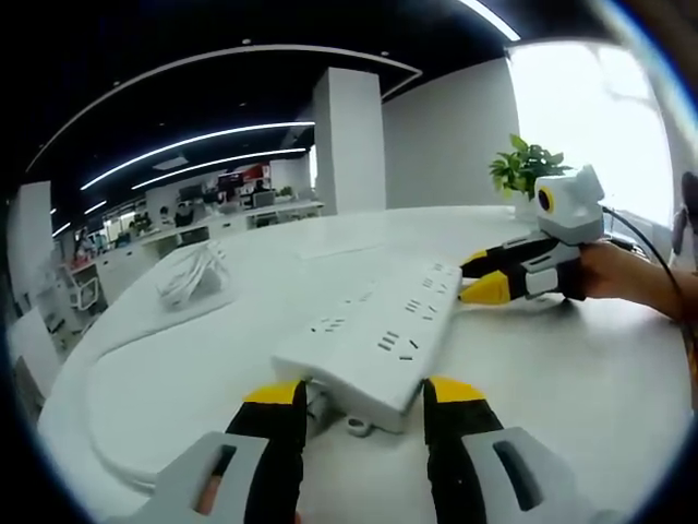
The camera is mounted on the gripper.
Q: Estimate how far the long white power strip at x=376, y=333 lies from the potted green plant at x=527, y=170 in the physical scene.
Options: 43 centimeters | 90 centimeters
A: 90 centimeters
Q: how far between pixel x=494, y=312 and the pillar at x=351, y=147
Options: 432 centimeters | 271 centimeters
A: 271 centimeters
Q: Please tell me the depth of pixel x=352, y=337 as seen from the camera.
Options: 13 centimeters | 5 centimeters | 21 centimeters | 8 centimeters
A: 13 centimeters
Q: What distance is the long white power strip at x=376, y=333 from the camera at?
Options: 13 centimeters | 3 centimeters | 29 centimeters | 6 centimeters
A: 13 centimeters
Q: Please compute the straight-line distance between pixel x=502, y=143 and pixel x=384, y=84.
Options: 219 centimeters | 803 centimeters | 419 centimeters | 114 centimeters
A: 219 centimeters
